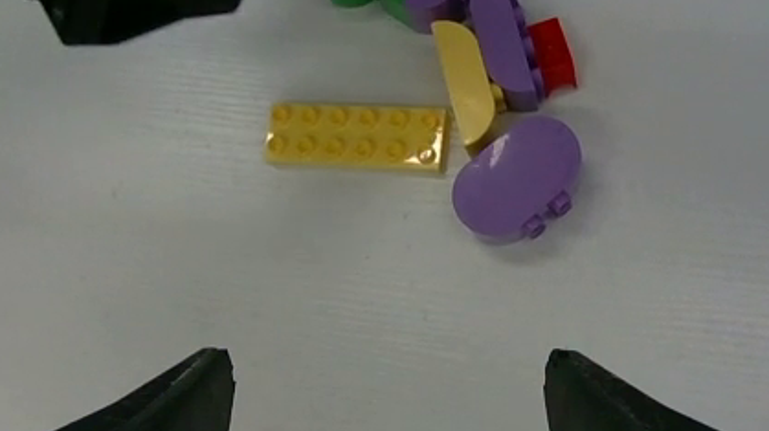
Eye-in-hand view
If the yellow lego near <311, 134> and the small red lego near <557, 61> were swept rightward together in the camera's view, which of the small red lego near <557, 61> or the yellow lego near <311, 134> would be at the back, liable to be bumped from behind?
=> the yellow lego
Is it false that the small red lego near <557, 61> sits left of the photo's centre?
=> yes
